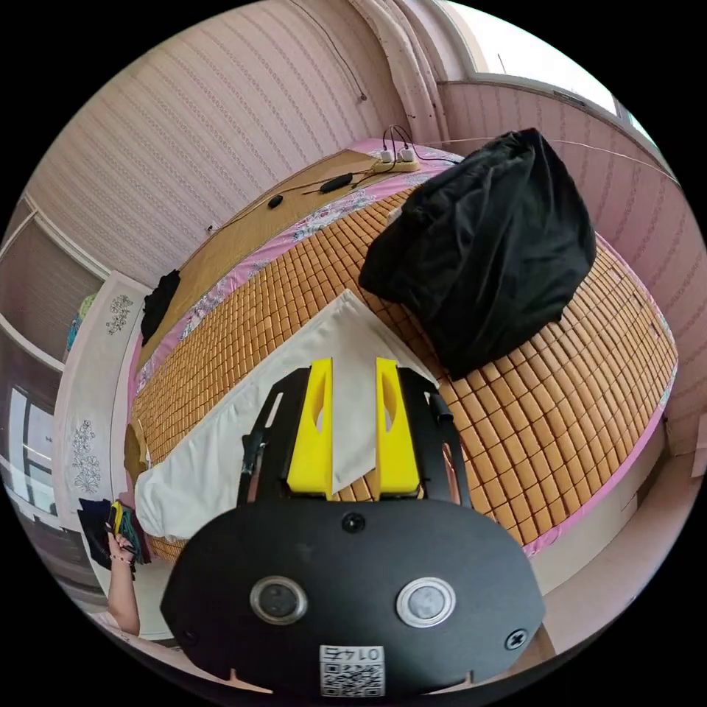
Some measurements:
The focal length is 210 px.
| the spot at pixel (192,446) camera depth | 16.9 inches |
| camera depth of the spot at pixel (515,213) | 6.6 inches |
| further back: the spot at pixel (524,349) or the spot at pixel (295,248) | The spot at pixel (295,248) |
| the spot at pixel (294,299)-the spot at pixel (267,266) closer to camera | The spot at pixel (294,299) |
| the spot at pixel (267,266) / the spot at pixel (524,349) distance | 29.4 inches |
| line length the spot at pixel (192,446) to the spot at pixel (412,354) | 23.3 inches |
